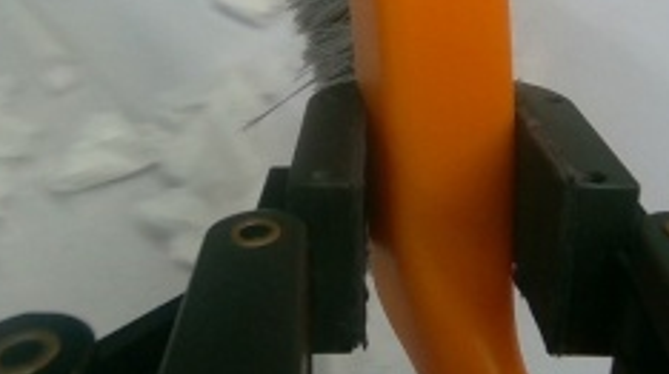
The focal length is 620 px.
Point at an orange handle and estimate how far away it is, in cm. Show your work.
Pixel: (424, 27)
Opposite edges: (367, 106), (512, 92)
Size in pixels = √((512 − 367)² + (106 − 92)²) = 146 px
Physical size ≈ 2.2 cm
Distance = focal length × physical size / size in pixels = 620 × 2.2 / 146 = 9.3 cm
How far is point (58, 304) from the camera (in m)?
0.209
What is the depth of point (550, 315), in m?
0.080
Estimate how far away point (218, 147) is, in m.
0.238
